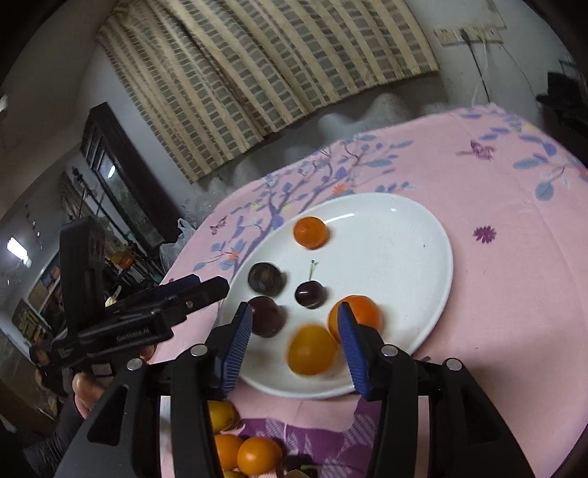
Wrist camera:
### What distance separates the yellow-orange fruit at (312, 349) from the camera?
The yellow-orange fruit at (312, 349) lies at roughly 14.7cm from the camera.

### How far off is the surface at (395, 129) from whoever took this picture?
The z-distance from the camera to the surface at (395, 129) is 44.3cm.

### The surface at (164, 214) — depth?
Relative to the camera, the surface at (164, 214) sits at a depth of 145.4cm.

### Let me know whether the surface at (445, 179) is farther from the camera than 20cm. Reply YES or NO.
YES.

### Does the surface at (396, 265) or the surface at (163, 307) sit farther from the camera?
Of the two, the surface at (396, 265) and the surface at (163, 307), the farther is the surface at (396, 265).

### The surface at (434, 207) and the surface at (248, 218): which of them is farther from the lens?
Between the surface at (434, 207) and the surface at (248, 218), the more distant from the lens is the surface at (248, 218).

